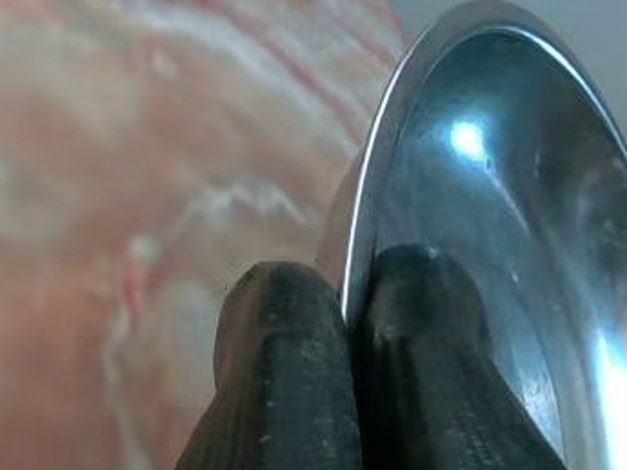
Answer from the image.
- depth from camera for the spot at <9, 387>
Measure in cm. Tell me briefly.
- The z-distance from the camera to the spot at <9, 387> is 19.9 cm.
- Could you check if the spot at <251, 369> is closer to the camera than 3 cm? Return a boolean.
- false
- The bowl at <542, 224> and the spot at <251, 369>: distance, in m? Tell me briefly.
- The bowl at <542, 224> and the spot at <251, 369> are 0.170 m apart.
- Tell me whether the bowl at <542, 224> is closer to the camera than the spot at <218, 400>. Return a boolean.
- false
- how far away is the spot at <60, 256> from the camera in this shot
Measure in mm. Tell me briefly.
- The range from the camera to the spot at <60, 256> is 245 mm.
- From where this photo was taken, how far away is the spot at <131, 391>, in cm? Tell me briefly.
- The spot at <131, 391> appears at a camera distance of 22.3 cm.
